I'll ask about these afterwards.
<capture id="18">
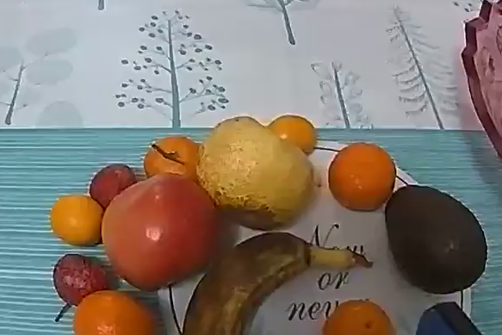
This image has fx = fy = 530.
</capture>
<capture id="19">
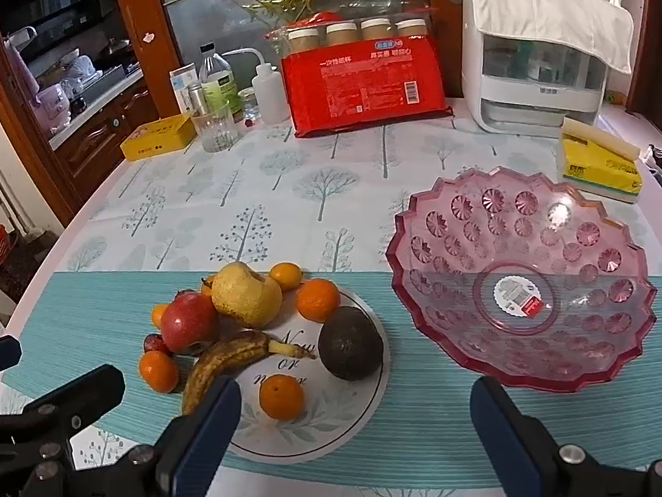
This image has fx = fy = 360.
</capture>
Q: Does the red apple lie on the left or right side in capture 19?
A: left
